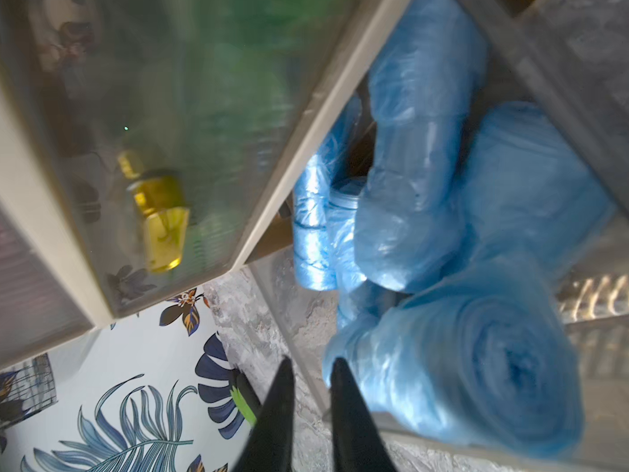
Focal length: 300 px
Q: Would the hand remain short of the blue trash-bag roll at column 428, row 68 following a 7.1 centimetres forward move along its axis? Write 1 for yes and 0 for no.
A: 0
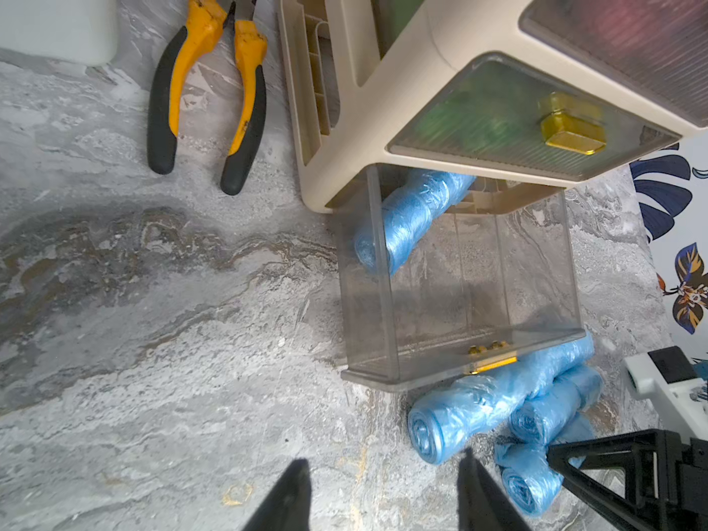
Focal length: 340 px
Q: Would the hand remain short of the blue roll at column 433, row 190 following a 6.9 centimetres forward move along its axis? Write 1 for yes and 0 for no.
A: 1
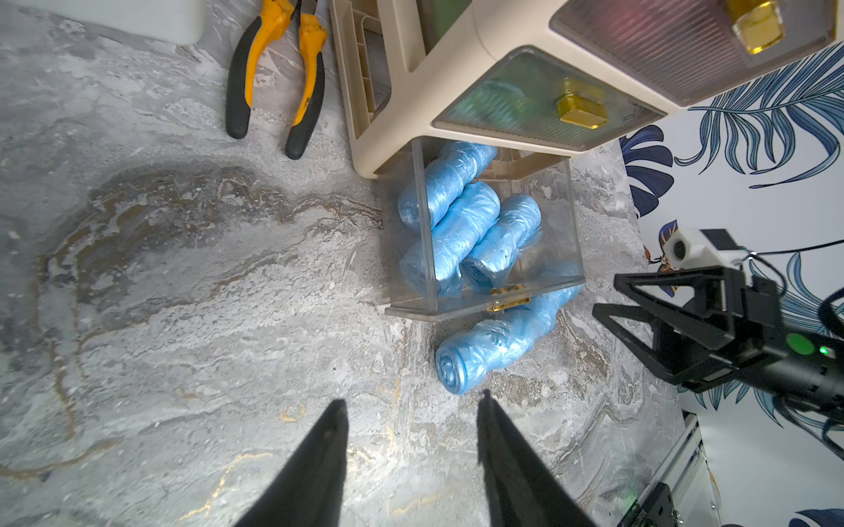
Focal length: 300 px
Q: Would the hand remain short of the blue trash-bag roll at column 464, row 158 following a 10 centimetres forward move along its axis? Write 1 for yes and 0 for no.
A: 1
